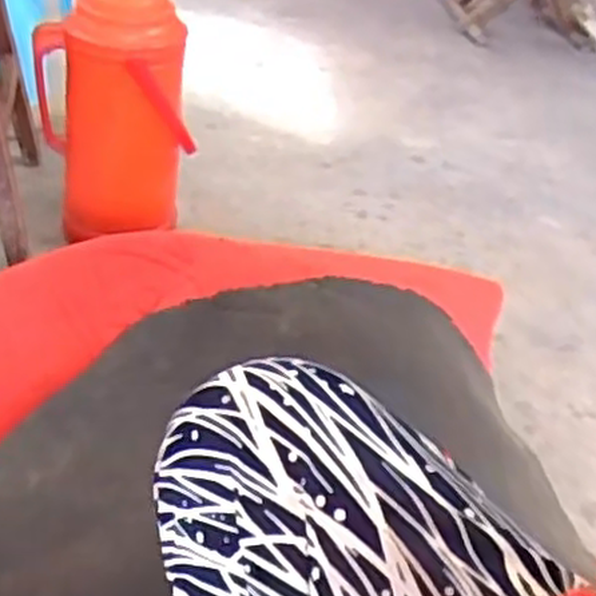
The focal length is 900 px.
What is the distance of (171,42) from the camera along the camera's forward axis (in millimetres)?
1145

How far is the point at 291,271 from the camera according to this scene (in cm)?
89.9

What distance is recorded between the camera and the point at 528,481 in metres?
0.85

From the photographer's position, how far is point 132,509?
0.60 metres

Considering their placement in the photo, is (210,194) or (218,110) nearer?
(210,194)

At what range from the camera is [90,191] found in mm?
1224

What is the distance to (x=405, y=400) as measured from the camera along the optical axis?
30.85 inches

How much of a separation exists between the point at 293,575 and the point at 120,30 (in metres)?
0.87

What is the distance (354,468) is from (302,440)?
0.081 feet

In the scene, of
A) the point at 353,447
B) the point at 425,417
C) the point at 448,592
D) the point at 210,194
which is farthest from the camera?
the point at 210,194

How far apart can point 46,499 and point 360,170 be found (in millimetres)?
1090

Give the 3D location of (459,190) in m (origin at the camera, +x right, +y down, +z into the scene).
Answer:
(0.271, -0.179, 1.592)

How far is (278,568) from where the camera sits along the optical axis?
14.20 inches

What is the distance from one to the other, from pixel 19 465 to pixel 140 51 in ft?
2.00

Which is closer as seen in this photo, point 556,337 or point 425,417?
point 425,417

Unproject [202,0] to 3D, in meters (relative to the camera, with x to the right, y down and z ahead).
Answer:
(-0.225, -0.684, 2.157)

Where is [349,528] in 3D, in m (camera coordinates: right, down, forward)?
(0.021, 0.093, 0.360)

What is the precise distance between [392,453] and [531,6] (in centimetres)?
227.4

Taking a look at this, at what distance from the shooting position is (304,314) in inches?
30.95

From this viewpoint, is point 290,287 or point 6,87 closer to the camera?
point 290,287

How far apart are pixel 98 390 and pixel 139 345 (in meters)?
0.06

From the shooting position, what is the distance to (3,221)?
1117 mm

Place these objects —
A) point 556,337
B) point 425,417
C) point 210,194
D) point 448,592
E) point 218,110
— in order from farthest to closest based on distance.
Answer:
point 218,110, point 210,194, point 556,337, point 425,417, point 448,592
